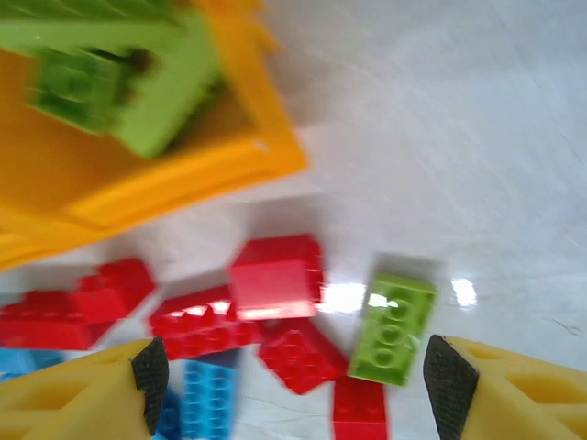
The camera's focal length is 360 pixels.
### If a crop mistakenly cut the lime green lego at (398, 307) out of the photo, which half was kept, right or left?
left

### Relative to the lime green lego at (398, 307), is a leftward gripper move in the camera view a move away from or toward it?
away from

